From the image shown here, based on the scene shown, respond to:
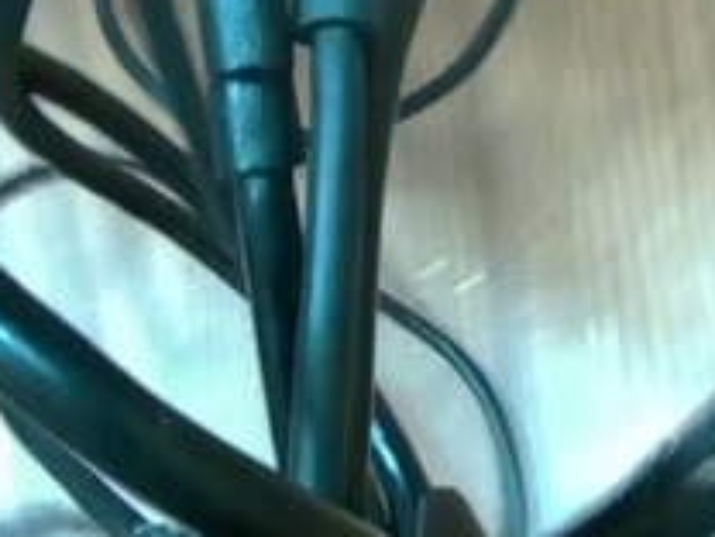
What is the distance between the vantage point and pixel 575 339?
298mm

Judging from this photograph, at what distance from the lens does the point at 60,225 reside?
12.48 inches

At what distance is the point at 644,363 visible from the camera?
29.5 cm

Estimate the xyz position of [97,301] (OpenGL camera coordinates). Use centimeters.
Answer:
(-7.1, -0.8, -31.2)

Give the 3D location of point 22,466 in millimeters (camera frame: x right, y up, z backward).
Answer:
(-88, -51, -304)

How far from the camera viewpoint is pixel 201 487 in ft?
0.26

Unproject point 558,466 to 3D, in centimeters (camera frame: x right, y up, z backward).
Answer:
(5.2, -5.0, -29.1)

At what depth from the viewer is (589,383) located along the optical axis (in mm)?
295

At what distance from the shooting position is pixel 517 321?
0.30 m

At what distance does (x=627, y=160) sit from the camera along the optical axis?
0.31 m

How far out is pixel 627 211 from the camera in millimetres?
304

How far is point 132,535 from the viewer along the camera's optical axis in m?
0.29
